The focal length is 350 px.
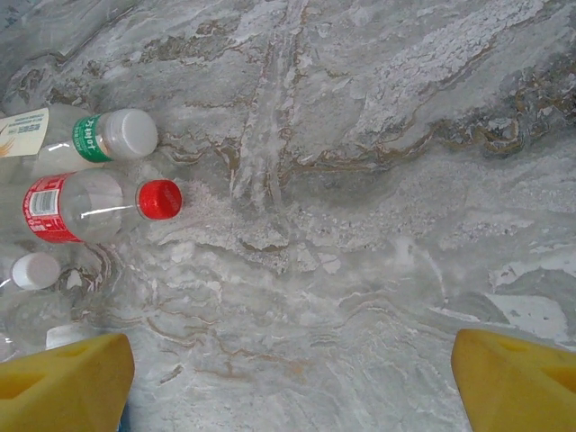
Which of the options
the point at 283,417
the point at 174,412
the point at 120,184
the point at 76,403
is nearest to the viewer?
the point at 76,403

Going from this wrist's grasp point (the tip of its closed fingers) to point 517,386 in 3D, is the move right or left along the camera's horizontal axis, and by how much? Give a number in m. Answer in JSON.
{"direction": "right", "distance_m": 0.044}

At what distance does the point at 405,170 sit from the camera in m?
0.218

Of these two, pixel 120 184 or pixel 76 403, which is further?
pixel 120 184

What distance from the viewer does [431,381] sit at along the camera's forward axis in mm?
188

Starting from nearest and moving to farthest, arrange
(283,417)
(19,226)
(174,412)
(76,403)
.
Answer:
1. (76,403)
2. (283,417)
3. (174,412)
4. (19,226)

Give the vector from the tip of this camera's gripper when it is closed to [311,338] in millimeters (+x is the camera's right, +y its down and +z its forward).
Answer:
(13, 42, 128)

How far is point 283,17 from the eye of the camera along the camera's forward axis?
288mm

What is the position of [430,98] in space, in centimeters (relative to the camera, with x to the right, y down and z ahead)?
(8.9, -7.4, 22.0)

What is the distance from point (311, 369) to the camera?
8.54 inches

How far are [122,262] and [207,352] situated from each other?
11.9 cm

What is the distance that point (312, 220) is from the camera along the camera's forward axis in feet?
0.781

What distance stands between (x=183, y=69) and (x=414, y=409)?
32.6 centimetres

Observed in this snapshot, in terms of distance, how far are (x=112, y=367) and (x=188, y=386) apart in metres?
0.192

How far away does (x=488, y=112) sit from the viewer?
0.204 m

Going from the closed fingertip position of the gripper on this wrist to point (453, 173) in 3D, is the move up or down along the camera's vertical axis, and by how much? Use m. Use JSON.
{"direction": "up", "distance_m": 0.061}

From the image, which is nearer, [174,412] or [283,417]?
[283,417]

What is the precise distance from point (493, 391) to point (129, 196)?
276 millimetres

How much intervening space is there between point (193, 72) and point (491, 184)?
26.2 cm

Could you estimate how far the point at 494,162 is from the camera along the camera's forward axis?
0.197 metres

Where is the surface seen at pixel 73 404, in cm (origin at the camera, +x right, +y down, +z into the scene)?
(-4.3, 3.8, 7.0)

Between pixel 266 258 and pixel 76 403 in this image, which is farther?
pixel 266 258

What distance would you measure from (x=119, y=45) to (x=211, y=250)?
0.273 meters

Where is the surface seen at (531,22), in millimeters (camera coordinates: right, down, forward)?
(142, -113, 204)

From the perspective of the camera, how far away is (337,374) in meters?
0.210

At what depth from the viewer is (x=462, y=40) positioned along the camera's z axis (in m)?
0.220

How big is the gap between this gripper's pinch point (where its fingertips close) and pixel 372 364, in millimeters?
129
